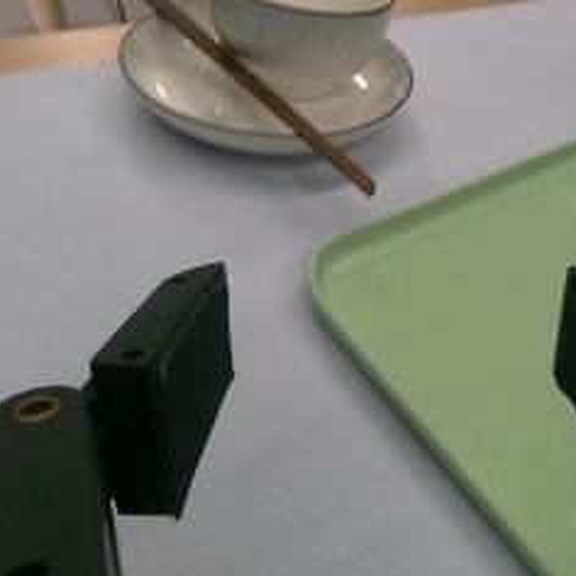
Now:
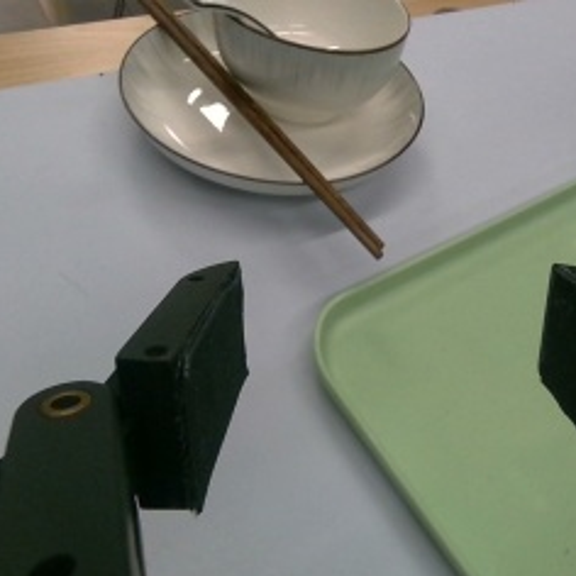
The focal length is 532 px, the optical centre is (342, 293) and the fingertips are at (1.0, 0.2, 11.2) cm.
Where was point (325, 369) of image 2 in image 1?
[323, 303]
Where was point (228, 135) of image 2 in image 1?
[224, 105]
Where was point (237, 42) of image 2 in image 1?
[231, 14]
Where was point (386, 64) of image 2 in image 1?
[374, 33]
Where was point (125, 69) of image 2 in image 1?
[125, 45]
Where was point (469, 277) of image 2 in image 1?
[465, 225]
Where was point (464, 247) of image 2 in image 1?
[459, 198]
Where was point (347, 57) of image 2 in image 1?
[336, 20]
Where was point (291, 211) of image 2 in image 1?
[287, 171]
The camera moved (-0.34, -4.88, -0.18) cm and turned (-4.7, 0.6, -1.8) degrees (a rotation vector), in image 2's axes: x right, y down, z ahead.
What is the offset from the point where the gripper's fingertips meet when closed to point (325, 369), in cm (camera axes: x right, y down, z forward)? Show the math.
In image 1: (323, 303)
Lens distortion: small
With the camera's turn undone = (323, 303) rotated by (4.7, -0.6, 1.8) degrees = (318, 259)
Shift in y = 259 - 369 = -110 px
Pixels from centre = 259 - 293 = -34 px
Depth = (focal length * move down - pixels from centre * move ahead) / shift = (532 * (-4.88) - (-34) * (-0.18)) / (-110) = (-2596.16 - 6.12) / (-110) = -2602.28 / (-110) = 23.7 cm
Right of the camera = (x - centre x) * depth / focal length = (325 - 342) * 23.7 / 532 = -0.8 cm
Down from the camera = (y - centre y) * depth / focal length = (369 - 293) * 23.7 / 532 = 3.4 cm
From the fingertips = (right, down, depth) - fingertips = (-0.8, 3.4, 23.7) - (1.0, 0.2, 11.2) = (-1.8, 3.2, 12.5) cm
Between the fingers? no
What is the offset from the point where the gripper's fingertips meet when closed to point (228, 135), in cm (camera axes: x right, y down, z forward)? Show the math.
In image 1: (224, 105)
Lens distortion: small
With the camera's turn undone = (224, 105) rotated by (4.7, -0.6, 1.8) degrees = (221, 50)
Shift in y = 50 - 135 = -85 px
Pixels from centre = 50 - 293 = -243 px
Depth = (focal length * move down - pixels from centre * move ahead) / shift = (532 * (-4.88) - (-243) * (-0.18)) / (-85) = (-2596.16 - 43.74) / (-85) = -2639.9 / (-85) = 31.1 cm
Right of the camera = (x - centre x) * depth / focal length = (228 - 342) * 31.1 / 532 = -6.7 cm
Down from the camera = (y - centre y) * depth / focal length = (135 - 293) * 31.1 / 532 = -9.2 cm
From the fingertips = (right, down, depth) - fingertips = (-6.7, -9.2, 31.1) - (1.0, 0.2, 11.2) = (-7.7, -9.4, 19.9) cm
Between the fingers? no
